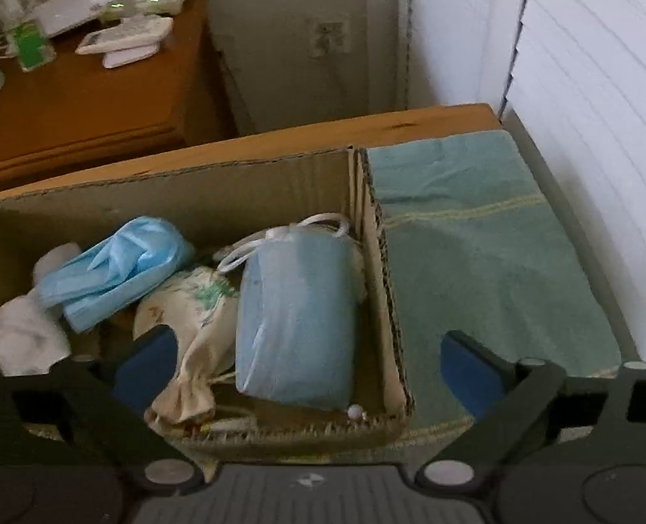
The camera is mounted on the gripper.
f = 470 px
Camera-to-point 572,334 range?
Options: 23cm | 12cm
23cm
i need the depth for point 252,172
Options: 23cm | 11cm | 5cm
23cm
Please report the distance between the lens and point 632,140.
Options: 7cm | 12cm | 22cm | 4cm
22cm
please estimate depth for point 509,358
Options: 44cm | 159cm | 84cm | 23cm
23cm
